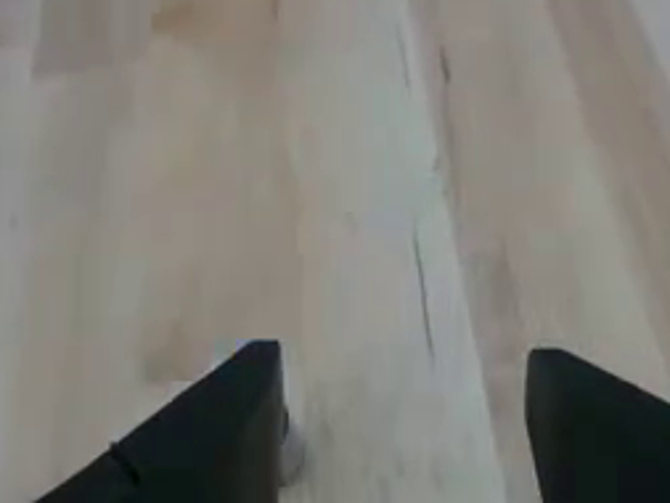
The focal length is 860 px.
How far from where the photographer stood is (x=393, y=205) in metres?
0.25

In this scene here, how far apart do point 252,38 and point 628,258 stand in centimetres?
14.4

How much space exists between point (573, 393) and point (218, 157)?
0.19m

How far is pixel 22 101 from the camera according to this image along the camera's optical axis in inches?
11.48

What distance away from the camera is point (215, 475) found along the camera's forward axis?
7.2 centimetres

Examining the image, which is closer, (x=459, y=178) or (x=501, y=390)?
(x=501, y=390)

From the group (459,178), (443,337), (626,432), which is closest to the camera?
(626,432)

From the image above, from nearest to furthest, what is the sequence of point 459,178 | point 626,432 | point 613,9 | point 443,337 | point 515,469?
point 626,432 → point 515,469 → point 443,337 → point 459,178 → point 613,9

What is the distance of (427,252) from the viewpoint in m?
0.24

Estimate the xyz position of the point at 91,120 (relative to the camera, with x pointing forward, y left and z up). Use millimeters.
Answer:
(282, 81, 43)

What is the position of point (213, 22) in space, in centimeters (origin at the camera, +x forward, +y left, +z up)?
(29.8, 4.3, 8.0)

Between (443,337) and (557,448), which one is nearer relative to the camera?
(557,448)

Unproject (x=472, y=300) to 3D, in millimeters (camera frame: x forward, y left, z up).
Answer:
(228, -36, -13)

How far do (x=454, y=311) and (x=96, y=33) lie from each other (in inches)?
6.65

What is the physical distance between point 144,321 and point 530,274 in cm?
10.7

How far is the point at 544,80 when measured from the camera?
10.35 inches

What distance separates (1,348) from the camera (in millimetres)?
242

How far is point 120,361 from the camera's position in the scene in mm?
234

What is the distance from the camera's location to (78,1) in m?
0.32

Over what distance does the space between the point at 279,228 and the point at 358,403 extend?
0.194 feet

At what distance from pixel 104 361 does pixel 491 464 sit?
0.11 meters

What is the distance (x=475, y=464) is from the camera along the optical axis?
0.20 metres

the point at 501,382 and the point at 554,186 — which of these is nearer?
the point at 501,382
